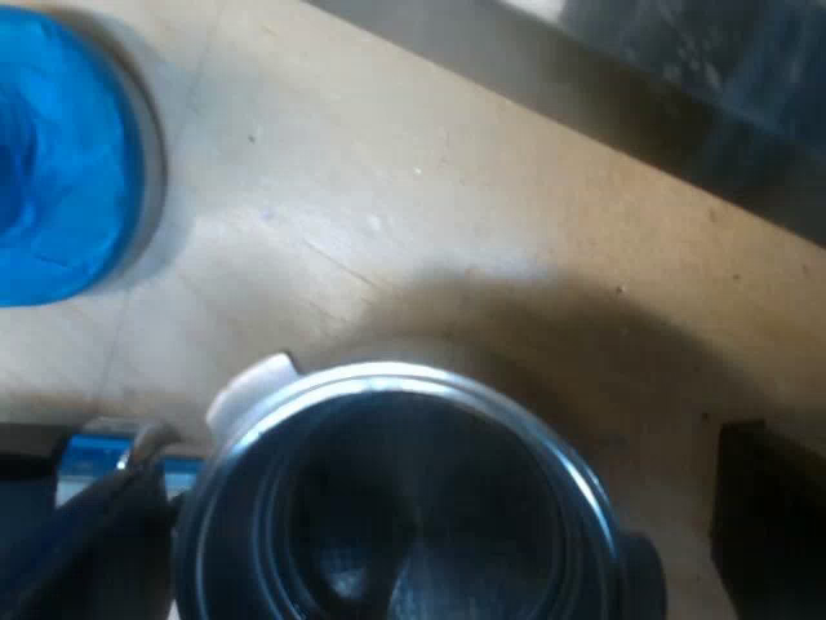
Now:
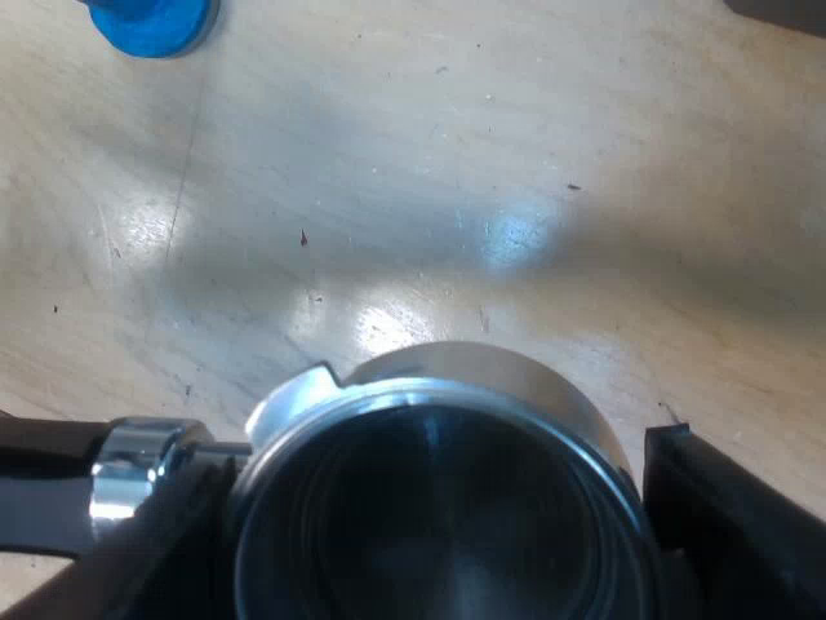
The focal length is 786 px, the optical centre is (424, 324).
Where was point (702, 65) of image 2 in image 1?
out of view
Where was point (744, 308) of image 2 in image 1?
out of view
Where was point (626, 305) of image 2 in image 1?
out of view
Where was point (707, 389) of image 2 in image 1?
out of view
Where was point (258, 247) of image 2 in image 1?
out of view
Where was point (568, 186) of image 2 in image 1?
out of view
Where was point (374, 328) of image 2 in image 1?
out of view
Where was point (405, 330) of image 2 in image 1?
out of view
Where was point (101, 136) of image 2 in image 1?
out of view
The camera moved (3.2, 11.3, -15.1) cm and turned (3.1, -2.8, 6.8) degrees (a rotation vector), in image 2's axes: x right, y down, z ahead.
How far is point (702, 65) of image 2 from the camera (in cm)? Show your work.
Same point in image 1: out of view, so can't triangulate
Estimated depth: about 25.8 cm
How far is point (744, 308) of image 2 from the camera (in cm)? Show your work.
Same point in image 1: out of view, so can't triangulate
Estimated depth: about 26.7 cm
